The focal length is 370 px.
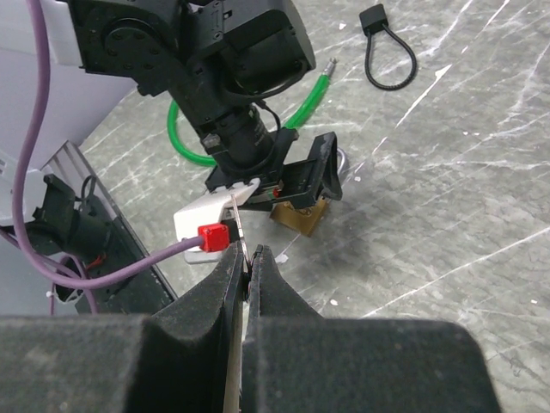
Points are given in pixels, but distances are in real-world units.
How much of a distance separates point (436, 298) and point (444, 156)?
15.1 cm

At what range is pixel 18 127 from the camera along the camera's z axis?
0.672 m

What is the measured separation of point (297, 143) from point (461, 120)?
0.193 m

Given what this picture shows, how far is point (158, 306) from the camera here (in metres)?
0.477

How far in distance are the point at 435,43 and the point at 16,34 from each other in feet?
1.455

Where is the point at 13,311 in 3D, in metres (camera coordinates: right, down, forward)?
(-0.431, 0.172, 0.597)

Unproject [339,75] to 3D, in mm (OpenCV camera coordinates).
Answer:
(87, -179, 510)

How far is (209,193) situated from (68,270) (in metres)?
0.268

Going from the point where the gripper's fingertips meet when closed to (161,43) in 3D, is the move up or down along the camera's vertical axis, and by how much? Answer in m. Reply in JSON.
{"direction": "up", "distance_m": 0.126}

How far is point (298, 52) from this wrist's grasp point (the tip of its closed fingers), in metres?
0.177

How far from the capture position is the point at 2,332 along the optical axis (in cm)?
3.2

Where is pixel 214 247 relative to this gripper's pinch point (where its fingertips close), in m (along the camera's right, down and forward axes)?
(-0.035, 0.012, 0.125)

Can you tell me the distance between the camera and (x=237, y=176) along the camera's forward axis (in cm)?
33.9

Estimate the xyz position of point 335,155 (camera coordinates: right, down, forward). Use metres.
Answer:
(0.062, -0.053, 0.388)

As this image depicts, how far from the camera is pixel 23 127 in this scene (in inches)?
26.69

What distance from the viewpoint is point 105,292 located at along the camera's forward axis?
0.522 meters

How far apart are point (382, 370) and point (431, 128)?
0.436 meters

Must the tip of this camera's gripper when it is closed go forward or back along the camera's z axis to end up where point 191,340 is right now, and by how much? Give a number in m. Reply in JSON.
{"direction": "back", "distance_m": 0.107}

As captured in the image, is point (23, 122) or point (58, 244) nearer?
point (58, 244)

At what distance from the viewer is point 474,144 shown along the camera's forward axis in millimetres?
392

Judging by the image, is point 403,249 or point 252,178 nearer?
point 252,178

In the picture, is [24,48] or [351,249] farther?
[351,249]

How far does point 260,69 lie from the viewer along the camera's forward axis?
27.8cm

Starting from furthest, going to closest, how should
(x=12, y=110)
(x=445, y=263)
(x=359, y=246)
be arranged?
(x=12, y=110) > (x=359, y=246) > (x=445, y=263)

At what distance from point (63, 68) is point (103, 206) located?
27.8cm

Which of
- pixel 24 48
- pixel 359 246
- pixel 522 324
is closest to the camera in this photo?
pixel 24 48

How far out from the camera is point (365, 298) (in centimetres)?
37.4
